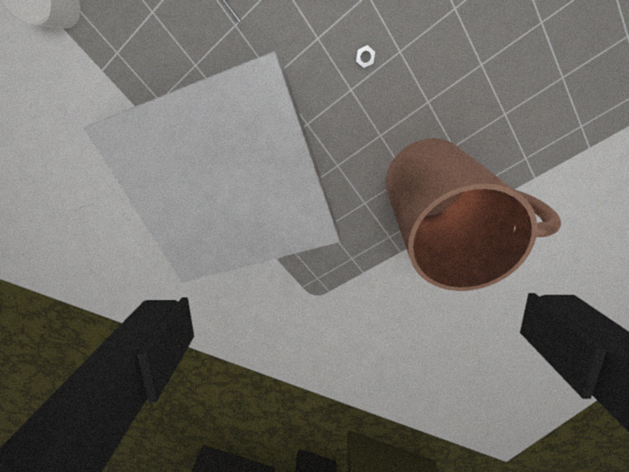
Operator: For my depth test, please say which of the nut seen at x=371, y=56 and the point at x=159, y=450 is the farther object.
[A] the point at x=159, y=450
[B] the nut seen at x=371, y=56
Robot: [A]
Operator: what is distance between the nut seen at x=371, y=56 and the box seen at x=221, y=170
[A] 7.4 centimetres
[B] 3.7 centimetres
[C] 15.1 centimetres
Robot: [C]
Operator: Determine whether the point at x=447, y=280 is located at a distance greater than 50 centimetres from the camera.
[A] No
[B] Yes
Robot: [A]
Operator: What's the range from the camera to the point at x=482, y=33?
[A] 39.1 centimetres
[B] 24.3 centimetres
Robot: [B]
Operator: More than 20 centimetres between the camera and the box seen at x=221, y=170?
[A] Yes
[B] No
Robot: [A]
